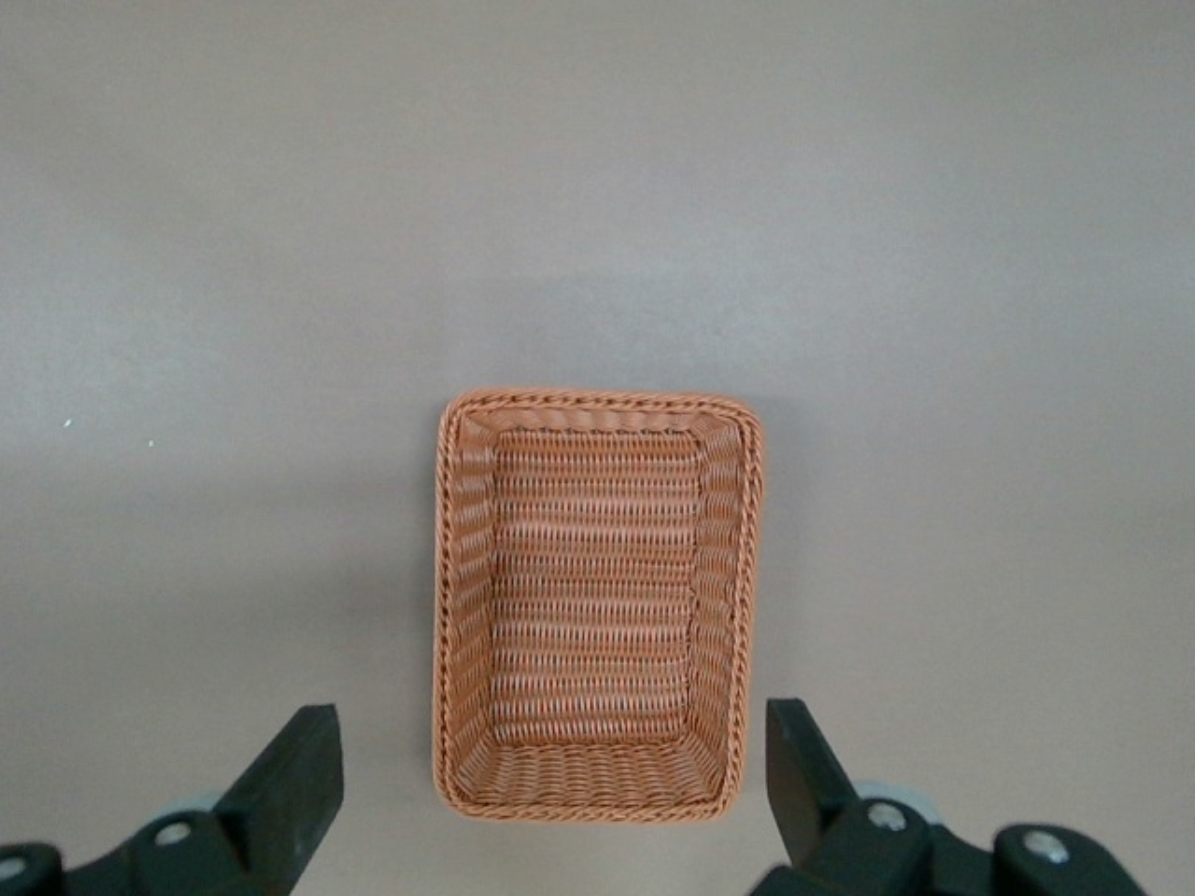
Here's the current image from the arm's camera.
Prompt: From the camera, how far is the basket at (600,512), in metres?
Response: About 0.601 metres.

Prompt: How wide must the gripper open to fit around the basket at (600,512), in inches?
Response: That'd be about 9.4 inches.

